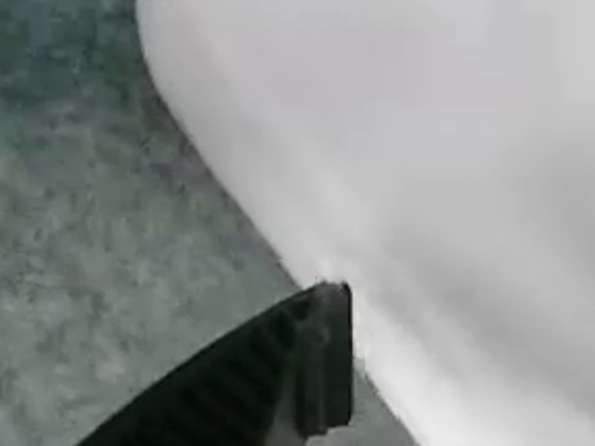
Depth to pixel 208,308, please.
Approx. 15.7cm.
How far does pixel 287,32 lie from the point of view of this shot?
Approx. 12.4cm.
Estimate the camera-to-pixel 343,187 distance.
Approx. 13.8cm.
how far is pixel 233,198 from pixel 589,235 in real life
Approx. 5.4cm.
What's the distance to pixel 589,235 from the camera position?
Approx. 13.5cm.
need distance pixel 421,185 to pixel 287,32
Approx. 3.0cm.
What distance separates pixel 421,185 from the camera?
Approx. 13.5cm.
